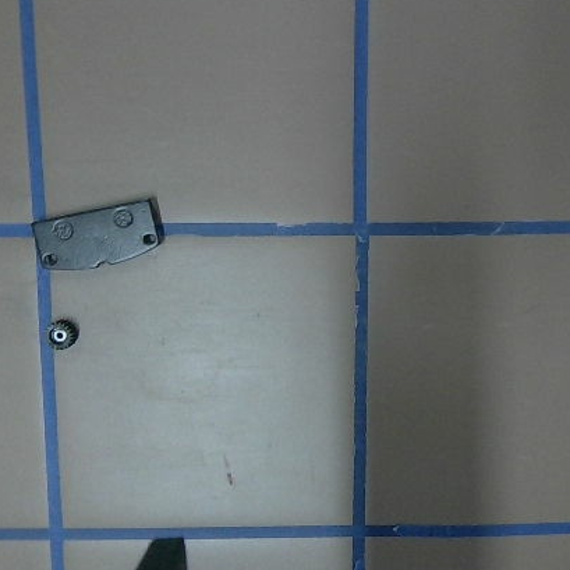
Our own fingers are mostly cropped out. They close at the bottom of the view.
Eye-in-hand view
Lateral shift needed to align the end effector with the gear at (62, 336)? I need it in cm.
21.8 centimetres left
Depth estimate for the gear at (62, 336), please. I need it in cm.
Approx. 48.9 centimetres
